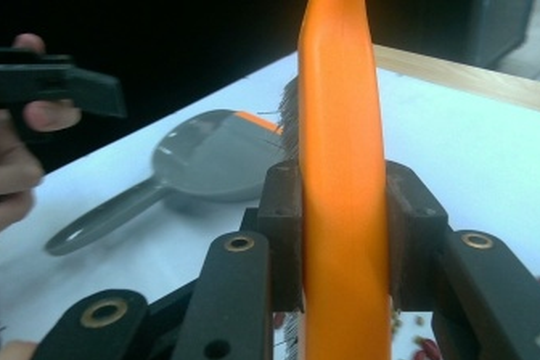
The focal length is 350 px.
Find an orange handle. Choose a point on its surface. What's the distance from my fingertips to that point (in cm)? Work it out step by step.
Where the fingertips would meet: pixel (338, 219), depth: about 11.2 cm
Orange handle: pixel (346, 317), depth: about 8.3 cm
Forward = object depth - fingertip depth = 8.3 - 11.2 = -2.9 cm
Right of the fingertips: about 0.0 cm
Down from the fingertips: about 2.1 cm
Straight-line distance = sqrt(forward^2 + right^2 + down^2) = sqrt((-2.9)^2 + 0.0^2 + 2.1^2) = 3.6 cm
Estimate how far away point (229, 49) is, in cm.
112.3
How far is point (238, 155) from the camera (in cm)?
38.8
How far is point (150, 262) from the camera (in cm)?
29.5
